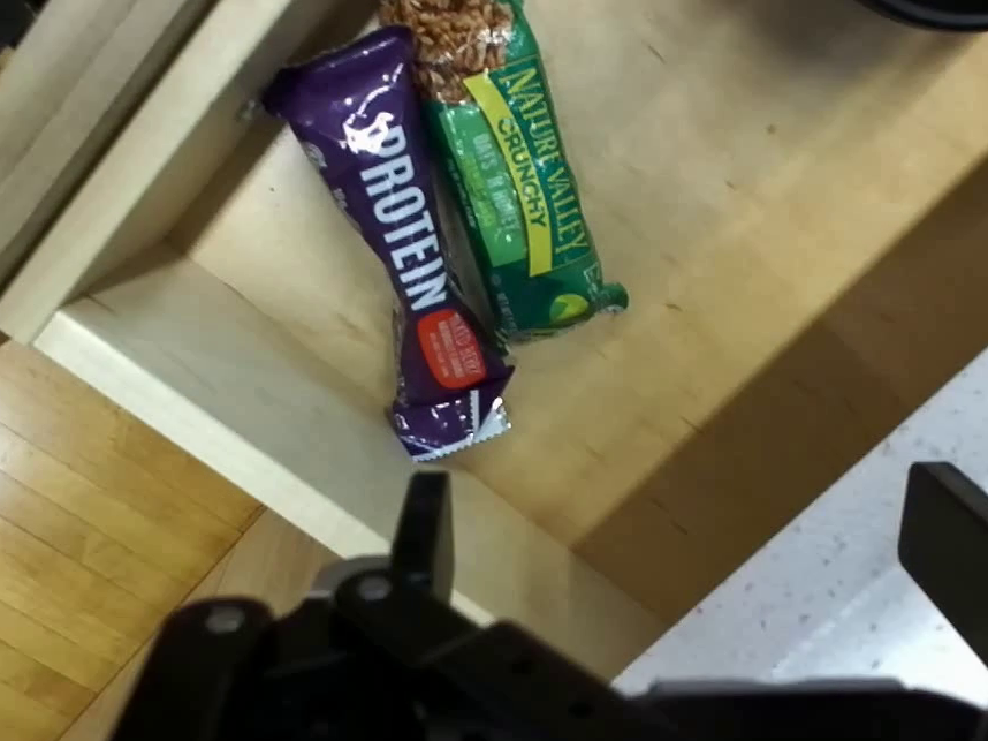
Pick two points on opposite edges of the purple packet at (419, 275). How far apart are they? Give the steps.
True span: about 14.3 cm
Opposite edges: (331, 53), (484, 439)
Span in the image = sqrt((484 - 331)^2 + (439 - 53)^2) = 415 px
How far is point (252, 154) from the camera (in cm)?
28.7
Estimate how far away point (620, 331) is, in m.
0.322
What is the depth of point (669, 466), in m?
0.345
